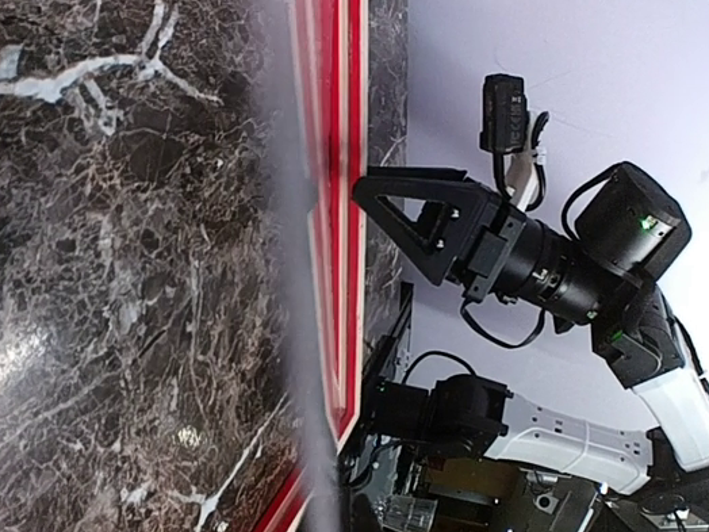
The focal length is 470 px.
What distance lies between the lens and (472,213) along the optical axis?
0.883 feet

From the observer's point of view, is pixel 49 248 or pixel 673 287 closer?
pixel 49 248

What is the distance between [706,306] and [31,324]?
2.413 ft

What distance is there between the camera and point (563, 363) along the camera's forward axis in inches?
25.93

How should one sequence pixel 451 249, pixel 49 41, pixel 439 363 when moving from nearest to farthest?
pixel 49 41, pixel 451 249, pixel 439 363

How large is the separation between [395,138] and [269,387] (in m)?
0.30

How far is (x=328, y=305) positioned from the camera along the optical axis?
1.123 feet

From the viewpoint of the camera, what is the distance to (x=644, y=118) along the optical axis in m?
0.47

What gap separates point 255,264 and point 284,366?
0.09 m

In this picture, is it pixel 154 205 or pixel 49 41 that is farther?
pixel 154 205

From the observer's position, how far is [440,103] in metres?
0.55

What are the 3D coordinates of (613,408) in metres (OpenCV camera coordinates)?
(0.426, 0.230, 0.656)

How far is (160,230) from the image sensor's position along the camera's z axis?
164 millimetres

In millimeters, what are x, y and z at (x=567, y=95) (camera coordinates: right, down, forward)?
(260, -205, 497)

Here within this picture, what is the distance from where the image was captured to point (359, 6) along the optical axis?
0.28 metres

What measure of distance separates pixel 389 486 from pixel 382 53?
0.72m

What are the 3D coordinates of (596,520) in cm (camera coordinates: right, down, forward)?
(42.2, 43.4, 64.5)

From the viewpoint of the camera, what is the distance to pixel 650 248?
0.27 m

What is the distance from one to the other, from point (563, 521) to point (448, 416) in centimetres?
54.6

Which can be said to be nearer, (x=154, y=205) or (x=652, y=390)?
(x=154, y=205)

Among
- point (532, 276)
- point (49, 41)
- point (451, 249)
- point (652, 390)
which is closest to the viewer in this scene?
point (49, 41)

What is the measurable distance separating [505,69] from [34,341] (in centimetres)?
54.7

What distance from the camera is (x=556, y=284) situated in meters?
0.30
